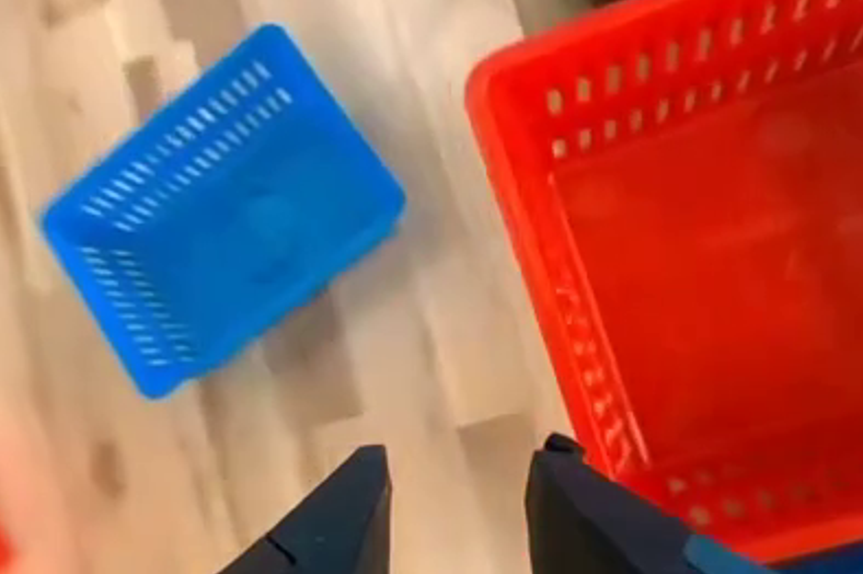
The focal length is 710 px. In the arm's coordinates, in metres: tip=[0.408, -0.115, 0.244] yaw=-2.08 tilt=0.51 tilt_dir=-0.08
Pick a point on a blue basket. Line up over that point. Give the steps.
Blue basket: pixel (242, 198)
Spot straight below the gripper: (526, 439)
Offset right in the picture ~ -0.149 m
Offset up in the picture ~ 0.128 m
Picture right, in the arm's axes = (cos(yaw), sin(yaw)) = (cos(-2.08), sin(-2.08)) = (-0.487, -0.873)
Picture up, in the arm's axes = (-sin(yaw), cos(yaw)) = (0.873, -0.487)
Move = offset right * picture right + offset up * picture up = -0.149 * (-0.487, -0.873) + 0.128 * (0.873, -0.487) = (0.184, 0.068) m
Target = tip + move = (0.408, -0.115) + (0.184, 0.068) = (0.592, -0.047) m
Length of the move = sqrt(0.184**2 + 0.068**2) = 0.196 m
Lined up to begin with (within 0.02 m)? 0.196 >= 0.02, so no
